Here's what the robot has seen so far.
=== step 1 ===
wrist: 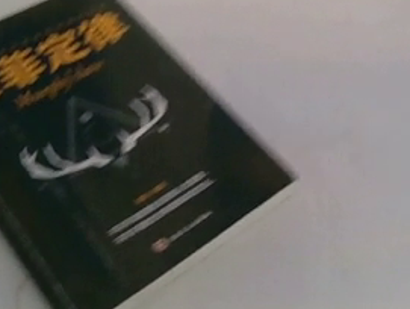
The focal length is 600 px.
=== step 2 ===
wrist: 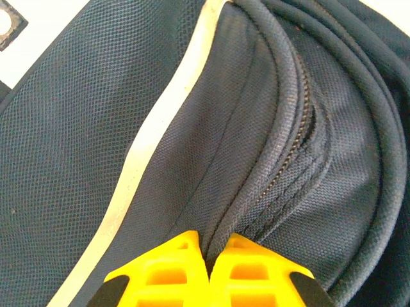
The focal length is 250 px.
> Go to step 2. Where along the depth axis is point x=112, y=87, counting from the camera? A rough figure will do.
12 cm
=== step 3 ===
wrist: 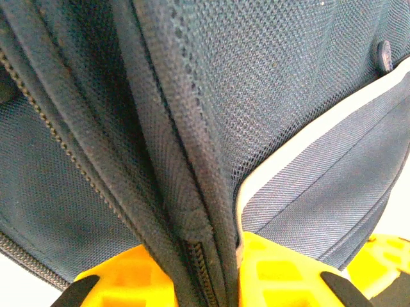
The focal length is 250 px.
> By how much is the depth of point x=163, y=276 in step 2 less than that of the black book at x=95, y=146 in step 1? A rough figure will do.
27 cm
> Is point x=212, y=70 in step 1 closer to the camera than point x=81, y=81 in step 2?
no
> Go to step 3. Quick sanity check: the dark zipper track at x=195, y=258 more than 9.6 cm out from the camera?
no
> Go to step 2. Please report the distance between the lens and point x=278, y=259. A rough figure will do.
7 cm
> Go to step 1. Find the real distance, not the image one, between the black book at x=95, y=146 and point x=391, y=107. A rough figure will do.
19 cm
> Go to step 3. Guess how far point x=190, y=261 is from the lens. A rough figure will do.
7 cm
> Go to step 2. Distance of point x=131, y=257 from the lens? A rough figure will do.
12 cm
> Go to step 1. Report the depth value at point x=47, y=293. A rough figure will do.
29 cm
